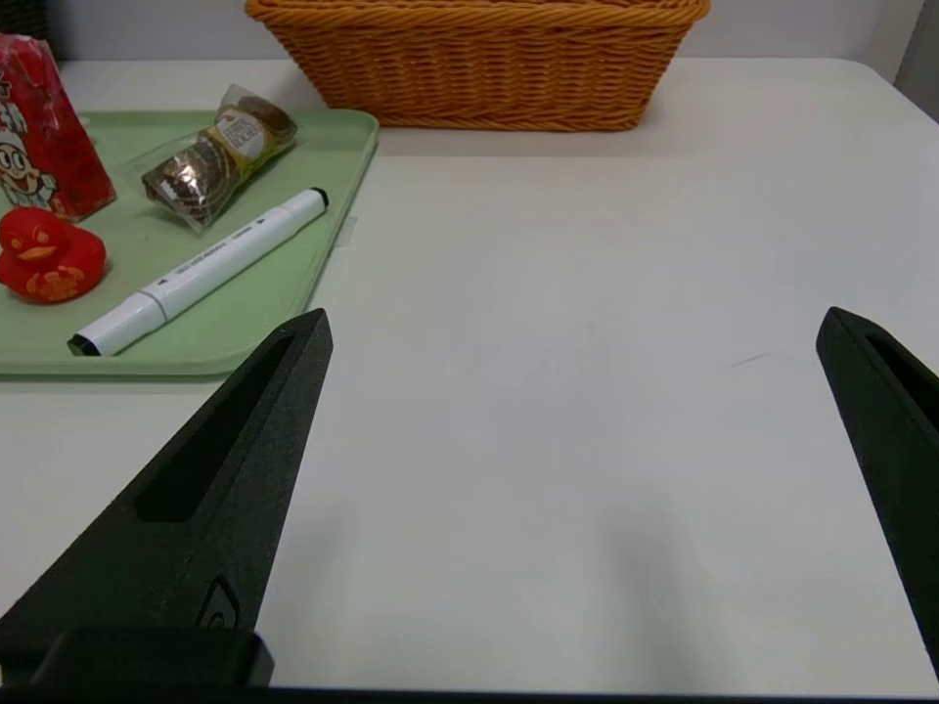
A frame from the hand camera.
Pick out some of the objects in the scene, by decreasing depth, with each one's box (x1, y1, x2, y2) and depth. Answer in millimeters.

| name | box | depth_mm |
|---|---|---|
| brown wicker basket | [246, 0, 709, 131] | 405 |
| brown snack package | [141, 86, 297, 232] | 340 |
| white marker | [67, 188, 329, 356] | 276 |

